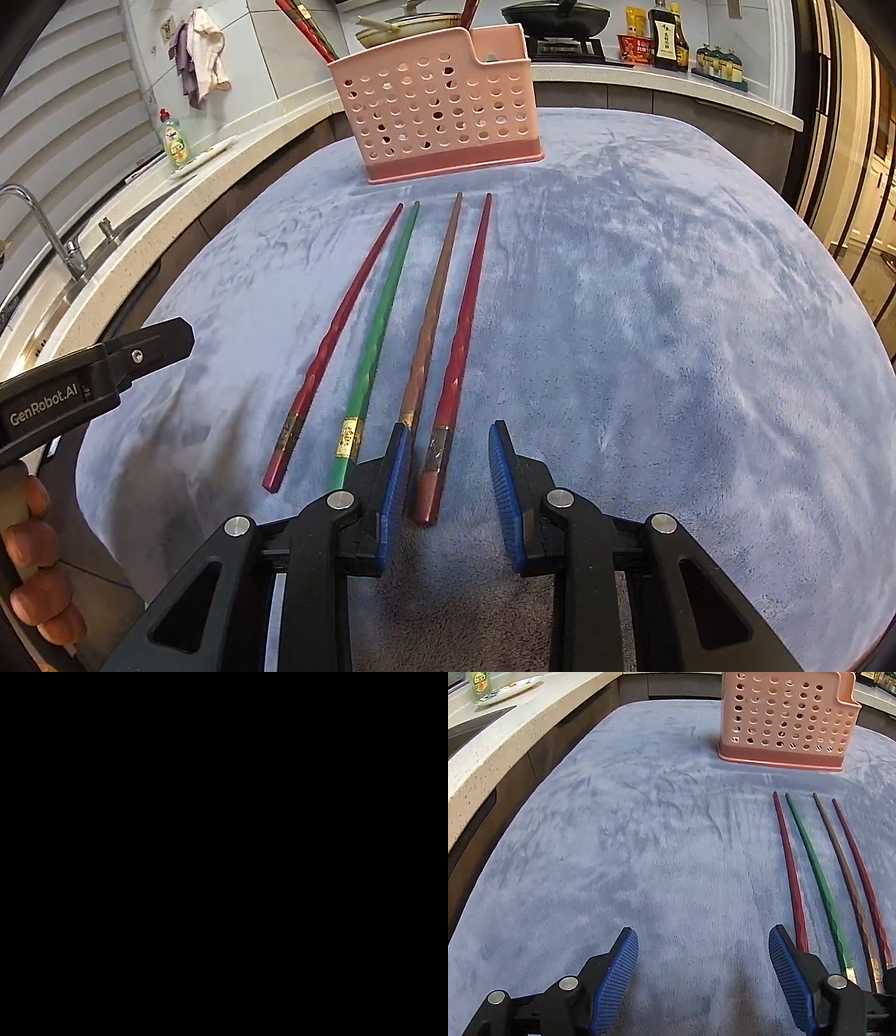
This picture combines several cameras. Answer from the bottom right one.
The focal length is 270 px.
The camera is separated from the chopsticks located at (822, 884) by 8 in.
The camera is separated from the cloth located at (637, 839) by 9 in.
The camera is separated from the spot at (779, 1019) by 5 in.
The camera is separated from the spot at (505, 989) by 6 in.
